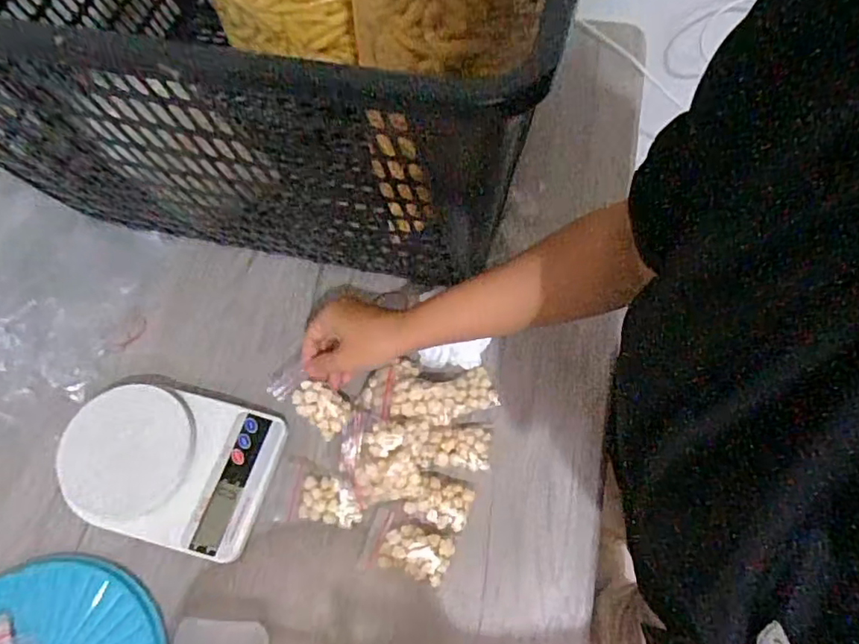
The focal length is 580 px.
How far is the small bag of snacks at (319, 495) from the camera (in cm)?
49.8
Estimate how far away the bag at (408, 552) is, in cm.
48.5
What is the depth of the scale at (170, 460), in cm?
50.3
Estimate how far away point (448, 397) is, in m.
0.505
